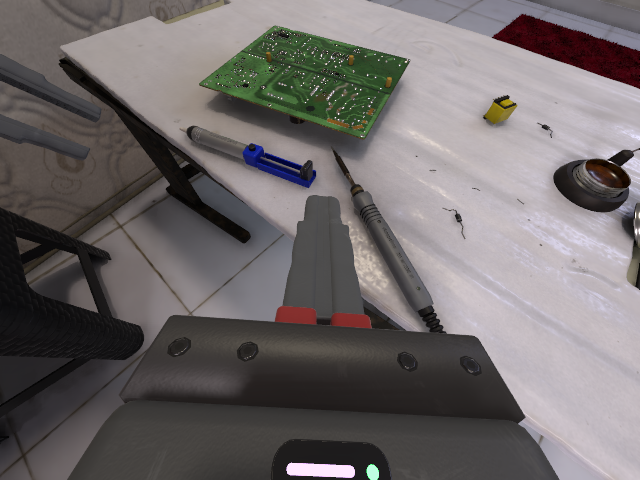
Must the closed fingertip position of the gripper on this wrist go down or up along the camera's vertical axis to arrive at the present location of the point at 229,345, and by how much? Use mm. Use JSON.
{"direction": "down", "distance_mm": 47}

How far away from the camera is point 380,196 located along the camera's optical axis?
28.5 centimetres

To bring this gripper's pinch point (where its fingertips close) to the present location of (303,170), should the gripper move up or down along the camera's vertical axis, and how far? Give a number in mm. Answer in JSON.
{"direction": "up", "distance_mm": 54}

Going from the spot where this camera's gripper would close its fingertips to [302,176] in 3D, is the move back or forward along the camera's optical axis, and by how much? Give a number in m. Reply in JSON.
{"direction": "forward", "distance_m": 0.113}

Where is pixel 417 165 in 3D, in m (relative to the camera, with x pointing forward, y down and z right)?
(0.311, -0.095, 0.124)

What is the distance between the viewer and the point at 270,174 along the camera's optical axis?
0.298 meters

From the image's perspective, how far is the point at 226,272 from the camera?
0.717 metres

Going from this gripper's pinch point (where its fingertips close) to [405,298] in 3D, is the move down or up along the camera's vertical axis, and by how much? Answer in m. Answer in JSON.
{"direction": "down", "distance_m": 0.076}

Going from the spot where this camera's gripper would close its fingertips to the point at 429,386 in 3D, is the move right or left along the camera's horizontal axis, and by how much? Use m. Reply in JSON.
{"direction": "right", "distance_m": 0.022}

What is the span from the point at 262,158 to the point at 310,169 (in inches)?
2.54

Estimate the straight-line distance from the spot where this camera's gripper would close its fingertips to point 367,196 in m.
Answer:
0.108

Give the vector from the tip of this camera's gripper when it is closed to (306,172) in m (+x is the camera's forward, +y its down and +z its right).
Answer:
(0.104, -0.052, -0.016)

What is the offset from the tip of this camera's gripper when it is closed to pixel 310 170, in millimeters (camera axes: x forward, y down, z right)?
(111, -57, -12)

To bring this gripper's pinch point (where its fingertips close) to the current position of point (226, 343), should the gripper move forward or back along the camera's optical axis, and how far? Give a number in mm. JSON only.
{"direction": "back", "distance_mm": 110}

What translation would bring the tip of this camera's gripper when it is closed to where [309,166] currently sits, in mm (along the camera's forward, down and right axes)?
(104, -59, -13)

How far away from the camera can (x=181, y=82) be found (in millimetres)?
388

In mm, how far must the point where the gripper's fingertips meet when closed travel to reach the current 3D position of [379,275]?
107

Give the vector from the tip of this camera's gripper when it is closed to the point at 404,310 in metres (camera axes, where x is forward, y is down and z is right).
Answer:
(0.055, 0.087, 0.075)
